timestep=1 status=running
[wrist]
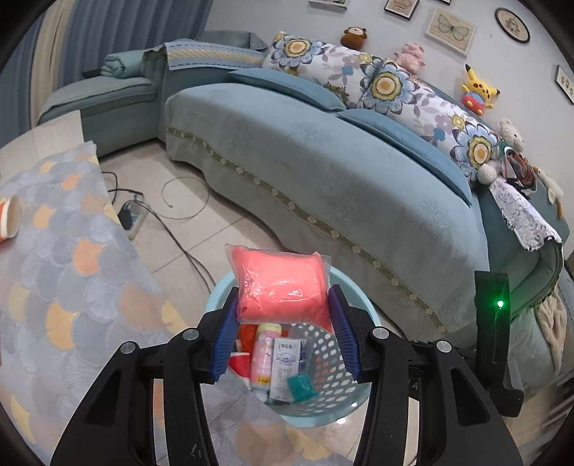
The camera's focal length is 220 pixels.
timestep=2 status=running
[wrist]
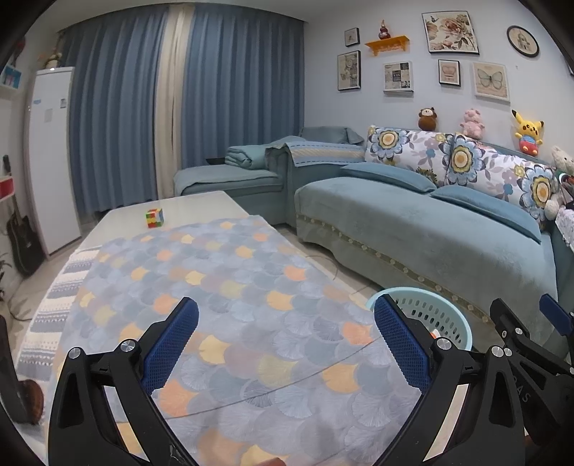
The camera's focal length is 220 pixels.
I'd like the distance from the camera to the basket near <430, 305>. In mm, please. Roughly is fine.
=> about 464 mm
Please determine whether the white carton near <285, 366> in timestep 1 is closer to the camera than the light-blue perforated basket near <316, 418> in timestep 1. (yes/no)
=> no
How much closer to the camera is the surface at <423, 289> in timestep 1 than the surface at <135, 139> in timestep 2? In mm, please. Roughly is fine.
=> 1085 mm
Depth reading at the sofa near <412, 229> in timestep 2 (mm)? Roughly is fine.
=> about 759 mm
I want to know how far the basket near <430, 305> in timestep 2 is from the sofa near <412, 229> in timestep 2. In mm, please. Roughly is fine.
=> about 377 mm
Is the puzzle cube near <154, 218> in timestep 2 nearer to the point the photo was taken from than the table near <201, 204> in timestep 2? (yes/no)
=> yes
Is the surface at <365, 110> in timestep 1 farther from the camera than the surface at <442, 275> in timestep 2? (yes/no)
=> yes
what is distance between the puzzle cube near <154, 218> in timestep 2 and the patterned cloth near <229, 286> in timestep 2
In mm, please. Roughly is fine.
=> about 492 mm
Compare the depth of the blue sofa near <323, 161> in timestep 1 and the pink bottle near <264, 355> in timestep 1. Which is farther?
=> the blue sofa
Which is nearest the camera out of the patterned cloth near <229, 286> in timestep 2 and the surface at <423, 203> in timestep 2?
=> the patterned cloth near <229, 286> in timestep 2
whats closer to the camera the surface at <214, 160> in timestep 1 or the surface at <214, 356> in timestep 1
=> the surface at <214, 356> in timestep 1
